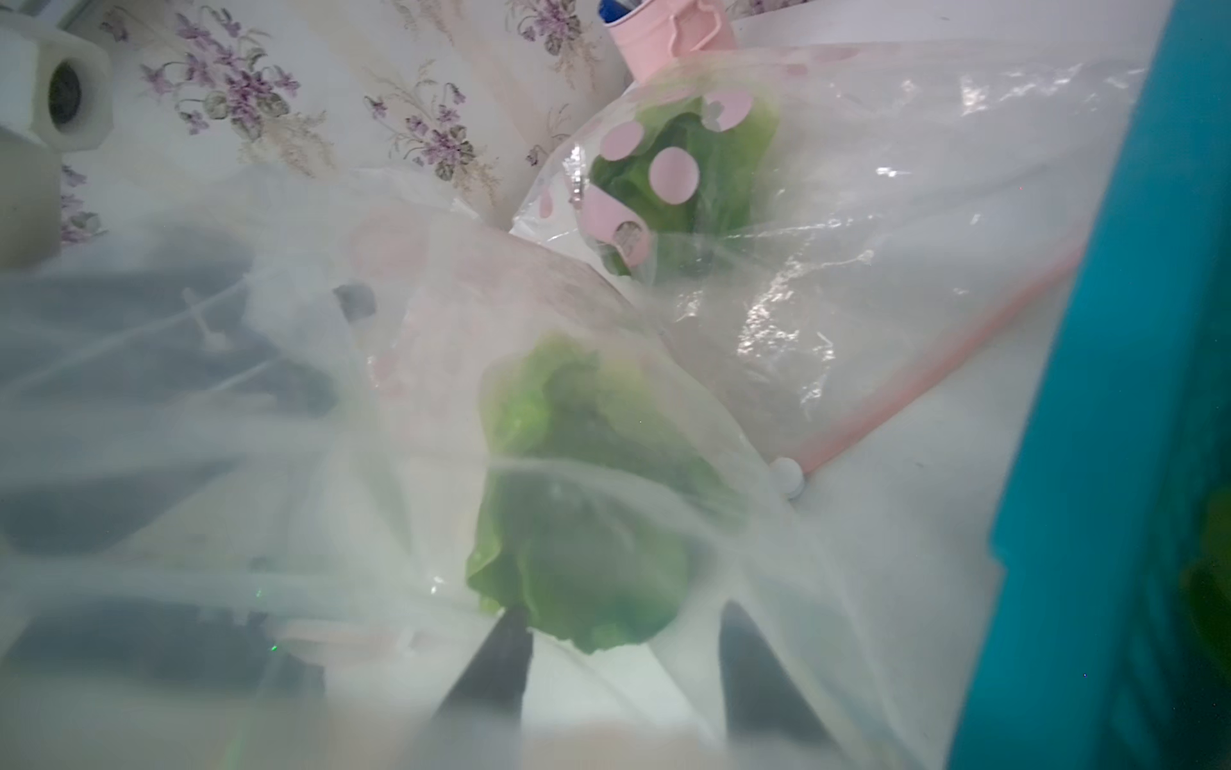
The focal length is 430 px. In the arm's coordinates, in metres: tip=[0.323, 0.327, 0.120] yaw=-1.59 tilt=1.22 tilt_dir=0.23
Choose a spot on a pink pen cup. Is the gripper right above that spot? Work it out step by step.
Pink pen cup: at (664, 30)
Where the gripper would land: (782, 686)
Gap right in the image ≈ 0.029 m (as if seen from straight overhead; perspective puts the point's pixel left of the landing spot)
Gap up in the image ≈ 0.391 m
Image right, in the arm's axes = (cos(yaw), sin(yaw)) = (cos(-1.59), sin(-1.59)) = (-0.019, -1.000)
Image up, in the arm's axes = (-sin(yaw), cos(yaw)) = (1.000, -0.019)
Move = gap right · image right + gap up · image up = 0.029 · (-0.019, -1.000) + 0.391 · (1.000, -0.019) = (0.390, -0.036) m
Target = tip + move = (0.323, 0.327) + (0.390, -0.036) = (0.713, 0.291) m
Distance to move = √(0.390² + (-0.036)²) = 0.392 m
Lined up (within 0.02 m)? 0.392 ≥ 0.02, so no
